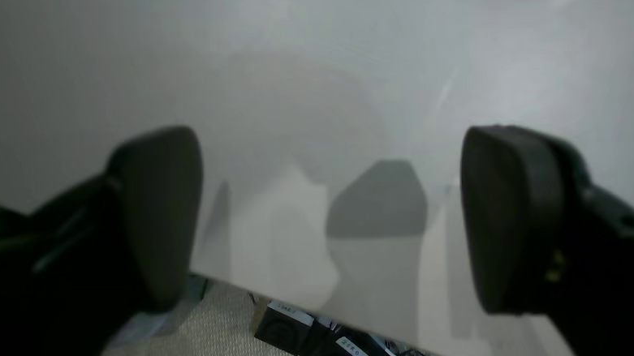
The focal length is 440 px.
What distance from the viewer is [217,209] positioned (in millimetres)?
145

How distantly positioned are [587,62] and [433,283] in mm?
88

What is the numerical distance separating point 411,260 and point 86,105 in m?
0.117

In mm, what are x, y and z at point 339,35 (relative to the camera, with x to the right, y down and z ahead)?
(8, -47, 144)

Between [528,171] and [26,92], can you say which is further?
[26,92]

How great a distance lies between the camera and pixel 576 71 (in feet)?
0.460

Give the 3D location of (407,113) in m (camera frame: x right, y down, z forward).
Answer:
(0.030, -0.021, 0.143)

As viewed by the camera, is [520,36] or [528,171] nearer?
[528,171]

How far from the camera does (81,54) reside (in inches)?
5.87

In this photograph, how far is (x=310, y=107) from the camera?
0.144 meters

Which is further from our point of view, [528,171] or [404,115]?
[404,115]

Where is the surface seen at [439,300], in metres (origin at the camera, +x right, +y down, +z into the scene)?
(0.040, 0.040, 0.140)

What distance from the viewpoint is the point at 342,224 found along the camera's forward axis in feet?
0.468

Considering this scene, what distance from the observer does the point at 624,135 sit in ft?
0.456

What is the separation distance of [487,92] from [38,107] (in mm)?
147

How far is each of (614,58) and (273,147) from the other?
0.116 metres

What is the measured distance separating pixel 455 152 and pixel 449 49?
34mm

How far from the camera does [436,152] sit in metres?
0.142

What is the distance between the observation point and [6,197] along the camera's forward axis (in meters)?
0.148

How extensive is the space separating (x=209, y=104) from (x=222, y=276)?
56 millimetres

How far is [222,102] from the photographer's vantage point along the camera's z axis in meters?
0.146
